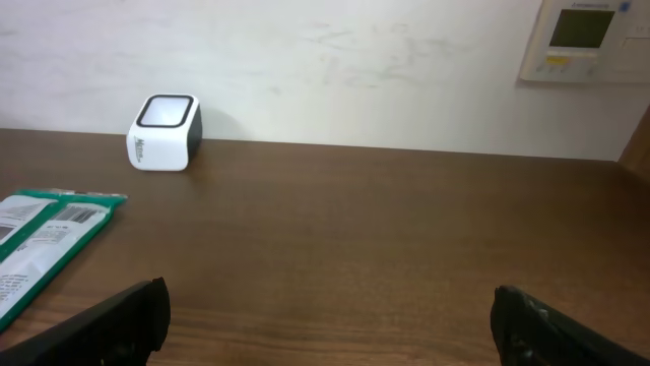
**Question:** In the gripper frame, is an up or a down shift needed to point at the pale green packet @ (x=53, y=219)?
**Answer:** down

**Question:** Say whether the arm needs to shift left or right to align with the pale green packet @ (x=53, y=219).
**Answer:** left

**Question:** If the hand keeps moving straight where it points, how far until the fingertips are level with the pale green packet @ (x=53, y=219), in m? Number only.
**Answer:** 0.243

